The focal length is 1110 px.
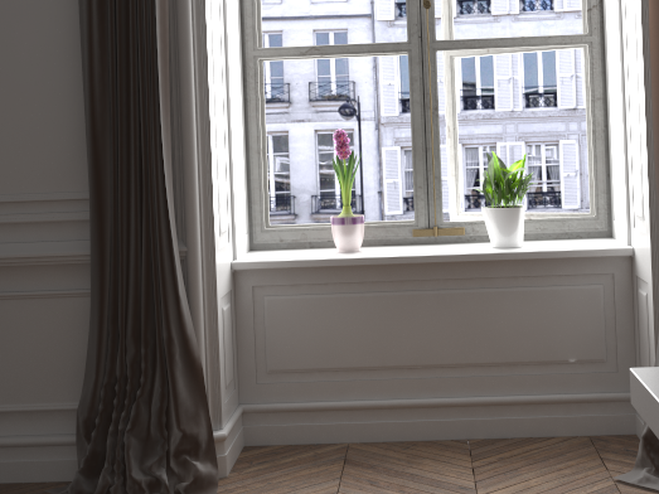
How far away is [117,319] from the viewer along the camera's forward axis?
381cm

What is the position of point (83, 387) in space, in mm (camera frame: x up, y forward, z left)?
(-466, 3865, 824)

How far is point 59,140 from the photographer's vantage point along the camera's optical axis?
3865 mm

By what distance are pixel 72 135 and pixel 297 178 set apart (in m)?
3.53

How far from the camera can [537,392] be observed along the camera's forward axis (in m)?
4.18

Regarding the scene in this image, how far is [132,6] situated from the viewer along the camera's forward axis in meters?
3.70

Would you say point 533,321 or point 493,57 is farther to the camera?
point 493,57

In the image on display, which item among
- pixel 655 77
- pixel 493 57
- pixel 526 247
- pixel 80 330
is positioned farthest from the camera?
pixel 493 57

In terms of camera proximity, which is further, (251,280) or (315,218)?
(315,218)

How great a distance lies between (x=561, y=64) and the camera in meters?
7.12

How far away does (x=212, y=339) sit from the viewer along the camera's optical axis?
388 cm

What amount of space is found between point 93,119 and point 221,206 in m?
0.55

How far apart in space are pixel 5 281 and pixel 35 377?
0.35m

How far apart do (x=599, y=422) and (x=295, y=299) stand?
3.96 feet

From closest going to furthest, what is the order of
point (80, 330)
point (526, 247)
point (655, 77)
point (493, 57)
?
point (655, 77) < point (80, 330) < point (526, 247) < point (493, 57)

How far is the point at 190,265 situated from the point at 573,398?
4.89 feet

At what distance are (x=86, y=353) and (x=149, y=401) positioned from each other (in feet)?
1.01

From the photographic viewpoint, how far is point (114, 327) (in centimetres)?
380

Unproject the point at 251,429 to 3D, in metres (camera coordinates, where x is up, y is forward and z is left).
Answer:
(-0.67, 4.26, 0.29)

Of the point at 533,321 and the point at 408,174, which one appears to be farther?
the point at 408,174

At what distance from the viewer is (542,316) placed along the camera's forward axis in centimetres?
414

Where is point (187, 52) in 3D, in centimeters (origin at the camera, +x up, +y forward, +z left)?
(66, 374, 48)

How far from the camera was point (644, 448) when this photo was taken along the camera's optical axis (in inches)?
143
